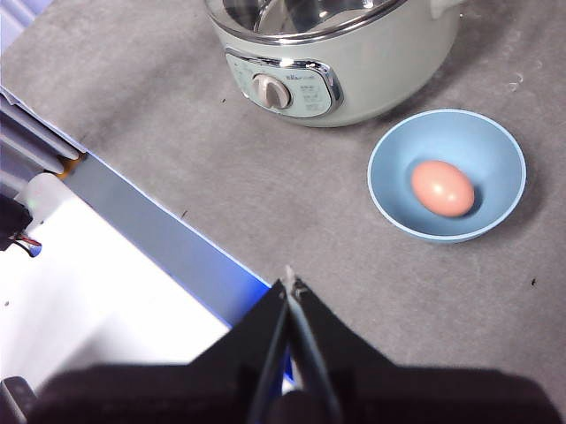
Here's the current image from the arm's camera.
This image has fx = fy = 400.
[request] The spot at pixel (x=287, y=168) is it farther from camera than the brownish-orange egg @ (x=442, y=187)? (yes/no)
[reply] Yes
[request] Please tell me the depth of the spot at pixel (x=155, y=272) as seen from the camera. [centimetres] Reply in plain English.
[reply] The depth of the spot at pixel (x=155, y=272) is 44.1 cm.
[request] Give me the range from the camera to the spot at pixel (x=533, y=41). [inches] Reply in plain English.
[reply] The spot at pixel (x=533, y=41) sits 16.2 in from the camera.
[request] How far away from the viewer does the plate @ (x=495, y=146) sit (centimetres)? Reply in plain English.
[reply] The estimated depth of the plate @ (x=495, y=146) from the camera is 33.6 cm.
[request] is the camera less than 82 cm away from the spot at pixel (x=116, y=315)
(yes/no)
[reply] Yes
